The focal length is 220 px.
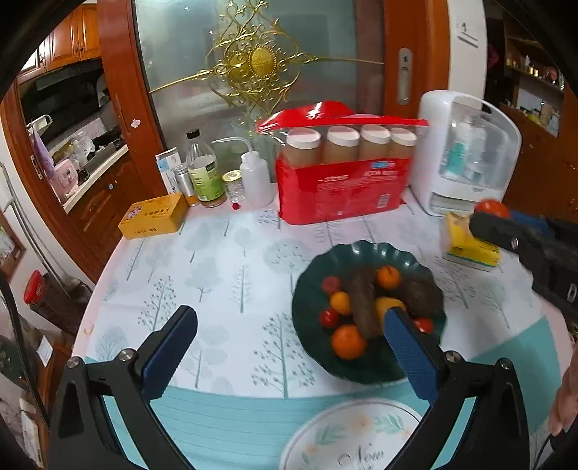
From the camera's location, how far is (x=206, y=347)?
0.961 ft

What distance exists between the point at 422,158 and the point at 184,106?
58.9cm

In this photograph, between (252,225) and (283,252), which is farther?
(252,225)

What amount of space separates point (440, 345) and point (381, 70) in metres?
0.60

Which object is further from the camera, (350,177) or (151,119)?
(151,119)

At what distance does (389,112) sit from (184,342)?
61.8cm

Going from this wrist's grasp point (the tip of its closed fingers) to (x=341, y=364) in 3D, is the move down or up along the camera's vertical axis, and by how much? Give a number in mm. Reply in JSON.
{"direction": "down", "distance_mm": 120}

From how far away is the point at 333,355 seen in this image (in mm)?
262

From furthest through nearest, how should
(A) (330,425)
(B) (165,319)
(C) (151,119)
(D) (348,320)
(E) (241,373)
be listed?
1. (C) (151,119)
2. (B) (165,319)
3. (D) (348,320)
4. (E) (241,373)
5. (A) (330,425)

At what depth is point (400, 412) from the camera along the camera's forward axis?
20.2cm

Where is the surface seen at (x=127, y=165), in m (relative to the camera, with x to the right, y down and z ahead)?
(-1.201, -0.600, 1.265)

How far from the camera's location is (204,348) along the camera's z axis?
11.51 inches

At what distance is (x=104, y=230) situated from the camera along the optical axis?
1.05m

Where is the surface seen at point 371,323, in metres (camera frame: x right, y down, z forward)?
(0.099, 0.092, 0.238)

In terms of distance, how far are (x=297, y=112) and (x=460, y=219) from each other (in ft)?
1.17

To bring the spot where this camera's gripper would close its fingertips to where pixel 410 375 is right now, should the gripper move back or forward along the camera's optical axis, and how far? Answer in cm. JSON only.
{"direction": "back", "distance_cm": 5.8}

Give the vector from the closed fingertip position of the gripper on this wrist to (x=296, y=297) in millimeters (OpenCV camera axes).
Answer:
(13, 41, 185)

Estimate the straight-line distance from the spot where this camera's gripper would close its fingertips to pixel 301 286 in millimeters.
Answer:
203

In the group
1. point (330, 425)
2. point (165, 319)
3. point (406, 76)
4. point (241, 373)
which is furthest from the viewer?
point (406, 76)

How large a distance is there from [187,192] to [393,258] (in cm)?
49.6

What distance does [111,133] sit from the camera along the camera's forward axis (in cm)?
118.3

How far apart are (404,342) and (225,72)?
22.90 inches

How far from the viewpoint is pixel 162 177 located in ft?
1.69

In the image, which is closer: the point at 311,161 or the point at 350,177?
the point at 311,161

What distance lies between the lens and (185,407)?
8.87 inches

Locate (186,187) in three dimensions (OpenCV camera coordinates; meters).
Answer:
(-0.254, -0.145, 0.507)

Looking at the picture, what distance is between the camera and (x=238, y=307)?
339 millimetres
